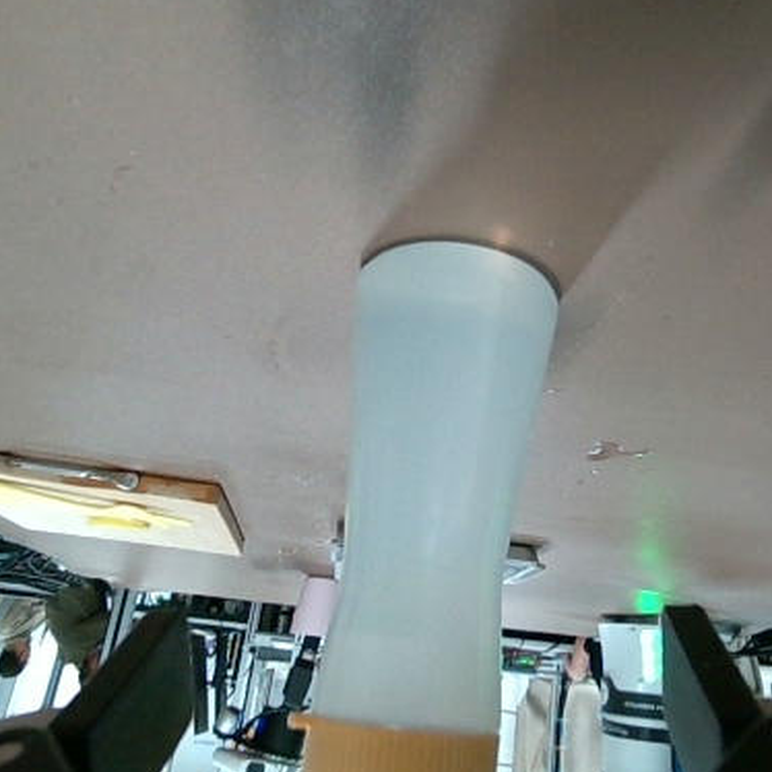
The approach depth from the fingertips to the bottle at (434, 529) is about 6 cm.
